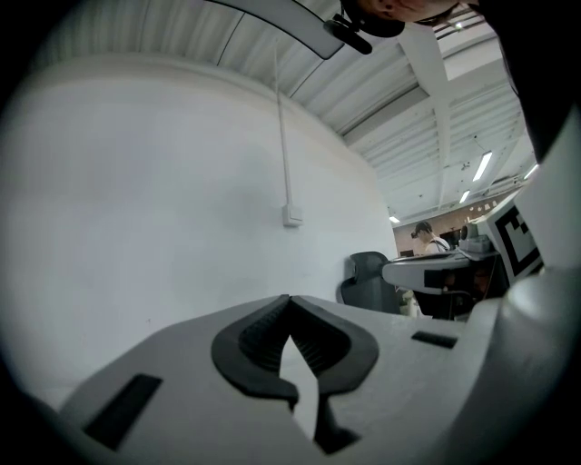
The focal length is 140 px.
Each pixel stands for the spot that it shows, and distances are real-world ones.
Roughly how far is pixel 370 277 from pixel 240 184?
86.9 centimetres

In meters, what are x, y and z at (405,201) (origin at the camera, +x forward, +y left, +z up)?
(3.267, -3.386, 0.886)

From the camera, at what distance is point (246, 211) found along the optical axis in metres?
0.494

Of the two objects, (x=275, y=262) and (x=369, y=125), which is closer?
(x=275, y=262)

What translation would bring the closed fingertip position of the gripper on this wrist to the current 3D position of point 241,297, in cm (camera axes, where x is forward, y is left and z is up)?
(29.7, 16.3, -16.0)

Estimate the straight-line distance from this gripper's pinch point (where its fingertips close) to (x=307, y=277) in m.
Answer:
0.508

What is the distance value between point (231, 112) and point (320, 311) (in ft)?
2.939

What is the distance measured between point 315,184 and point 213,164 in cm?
56.6

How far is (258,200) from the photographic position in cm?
53.5

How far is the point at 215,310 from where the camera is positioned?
0.351 m

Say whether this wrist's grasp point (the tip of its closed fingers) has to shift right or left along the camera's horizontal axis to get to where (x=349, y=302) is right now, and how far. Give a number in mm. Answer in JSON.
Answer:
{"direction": "right", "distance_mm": 301}

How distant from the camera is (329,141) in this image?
117.8 cm

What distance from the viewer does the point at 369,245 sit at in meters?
1.088

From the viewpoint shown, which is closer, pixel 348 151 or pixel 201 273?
pixel 201 273

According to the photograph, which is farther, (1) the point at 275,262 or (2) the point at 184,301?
(1) the point at 275,262

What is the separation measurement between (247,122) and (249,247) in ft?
2.175

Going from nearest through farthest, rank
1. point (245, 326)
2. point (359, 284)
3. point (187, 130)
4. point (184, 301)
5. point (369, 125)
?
point (245, 326) < point (184, 301) < point (187, 130) < point (359, 284) < point (369, 125)

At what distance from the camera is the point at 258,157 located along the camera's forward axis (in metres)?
0.590

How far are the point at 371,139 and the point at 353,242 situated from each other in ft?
4.845

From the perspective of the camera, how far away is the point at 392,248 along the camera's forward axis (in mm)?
1642

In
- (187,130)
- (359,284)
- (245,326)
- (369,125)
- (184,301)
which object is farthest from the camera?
(369,125)

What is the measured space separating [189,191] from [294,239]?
445mm

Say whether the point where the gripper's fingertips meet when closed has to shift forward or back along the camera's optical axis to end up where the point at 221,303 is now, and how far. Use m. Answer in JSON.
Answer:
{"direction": "forward", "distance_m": 0.258}

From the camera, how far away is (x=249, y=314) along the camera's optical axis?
0.250ft

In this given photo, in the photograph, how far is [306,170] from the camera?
78.9cm

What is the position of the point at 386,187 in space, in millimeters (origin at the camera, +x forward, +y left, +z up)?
(2642, -2181, 989)

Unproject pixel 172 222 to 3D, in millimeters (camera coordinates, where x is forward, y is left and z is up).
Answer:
(339, 347, 26)
